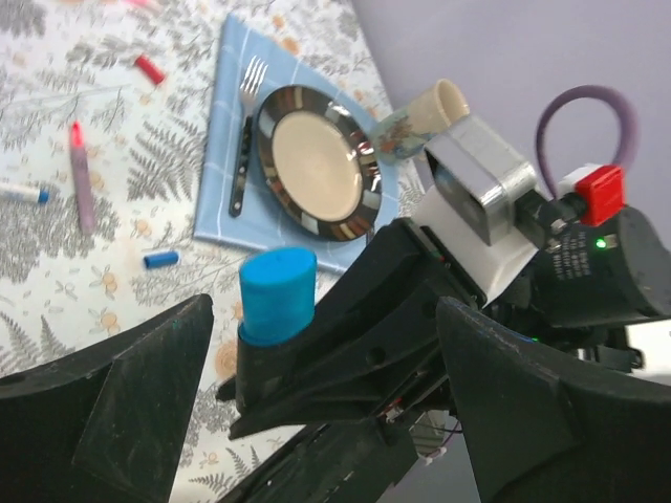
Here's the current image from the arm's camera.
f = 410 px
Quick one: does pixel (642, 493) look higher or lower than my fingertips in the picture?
lower

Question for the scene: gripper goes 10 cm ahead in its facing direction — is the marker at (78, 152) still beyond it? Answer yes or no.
yes

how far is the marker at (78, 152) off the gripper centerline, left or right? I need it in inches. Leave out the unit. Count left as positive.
+8.8

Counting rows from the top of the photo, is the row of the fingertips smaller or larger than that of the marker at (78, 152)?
larger

